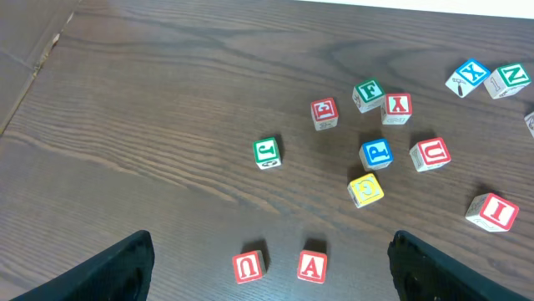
Sweeping a sheet leftward across the whole view, which ends up covered first: the cube @ x=471, y=73 or the picture block @ x=325, y=115?

The cube.

Which direction, left or right as seen in the image, should the picture block @ x=325, y=115 be nudged to get it closer to the cube @ x=471, y=73?

Right.

